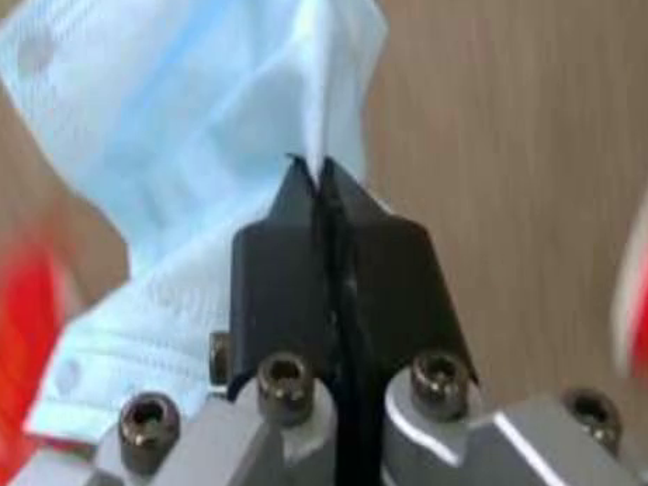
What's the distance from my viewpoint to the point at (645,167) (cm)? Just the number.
34.3

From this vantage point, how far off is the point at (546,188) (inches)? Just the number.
13.4

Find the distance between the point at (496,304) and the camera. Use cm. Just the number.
31.7

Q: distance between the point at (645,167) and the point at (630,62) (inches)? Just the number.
2.0

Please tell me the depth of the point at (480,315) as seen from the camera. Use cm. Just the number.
31.6

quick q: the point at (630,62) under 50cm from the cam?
Yes

